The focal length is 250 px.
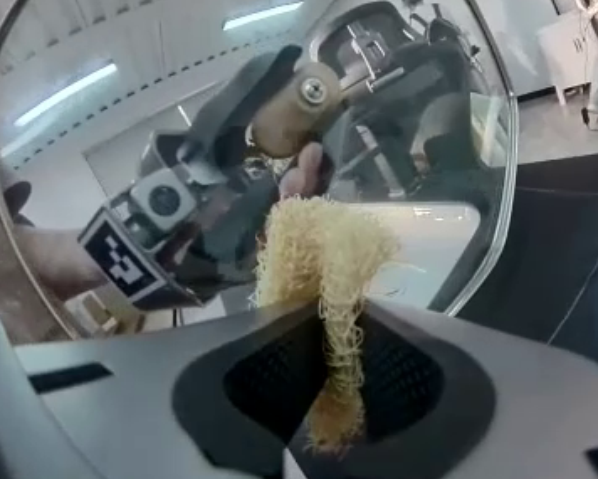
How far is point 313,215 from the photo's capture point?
0.110 meters

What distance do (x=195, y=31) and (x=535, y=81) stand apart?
4.400 metres

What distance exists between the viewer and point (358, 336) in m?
0.101

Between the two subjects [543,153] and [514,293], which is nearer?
[514,293]

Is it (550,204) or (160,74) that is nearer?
(550,204)

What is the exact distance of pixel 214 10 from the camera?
2344 millimetres

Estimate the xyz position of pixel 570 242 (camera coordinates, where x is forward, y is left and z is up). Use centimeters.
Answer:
(17.7, -27.3, -2.3)

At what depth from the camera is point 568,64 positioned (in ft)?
3.669

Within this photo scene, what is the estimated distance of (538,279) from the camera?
19.2cm

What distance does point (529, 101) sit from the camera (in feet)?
6.035

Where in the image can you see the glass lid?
(116, 21)

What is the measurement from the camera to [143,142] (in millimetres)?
3816

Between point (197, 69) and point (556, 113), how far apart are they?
510.4 cm

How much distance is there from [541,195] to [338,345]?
333 mm

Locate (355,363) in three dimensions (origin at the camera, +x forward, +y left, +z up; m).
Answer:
(0.103, -0.022, -0.052)

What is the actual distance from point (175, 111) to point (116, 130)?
1025mm

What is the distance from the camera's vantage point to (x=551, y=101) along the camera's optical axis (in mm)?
1528

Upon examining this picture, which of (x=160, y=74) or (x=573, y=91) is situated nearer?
(x=573, y=91)
